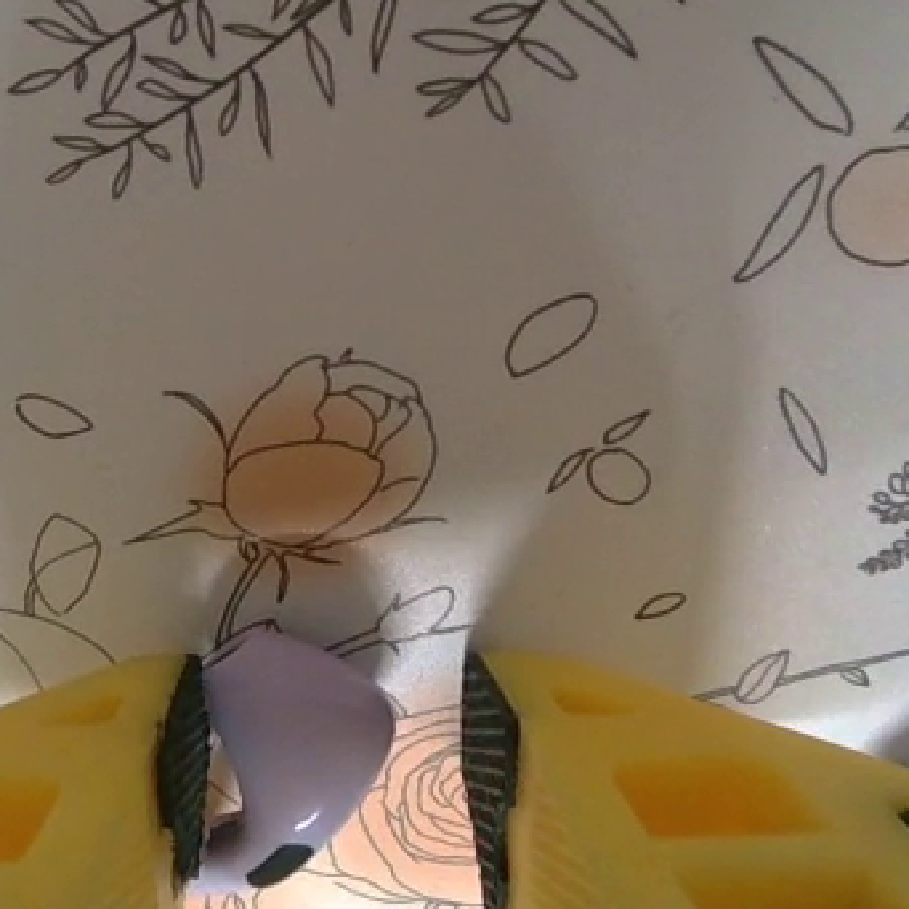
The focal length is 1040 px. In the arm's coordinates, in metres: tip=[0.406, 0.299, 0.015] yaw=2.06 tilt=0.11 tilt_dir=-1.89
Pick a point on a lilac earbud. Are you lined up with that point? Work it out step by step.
Lilac earbud: at (301, 721)
Spot straight below the gripper: (337, 697)
Gap right in the image ~ -0.003 m
Gap up in the image ~ 0.001 m
Image right, in the arm's axes = (cos(yaw), sin(yaw)) = (cos(2.06), sin(2.06)) = (-0.470, 0.883)
Image up, in the arm's axes = (-sin(yaw), cos(yaw)) = (-0.883, -0.470)
Move = gap right * image right + gap up * image up = -0.003 * (-0.470, 0.883) + 0.001 * (-0.883, -0.470) = (0.001, -0.003) m
Goal = tip + move = (0.406, 0.299) + (0.001, -0.003) = (0.407, 0.296) m
Distance to move = sqrt(0.001**2 + (-0.003)**2) = 0.003 m
Lined up (within 0.02 m)? 0.003 < 0.02, so yes
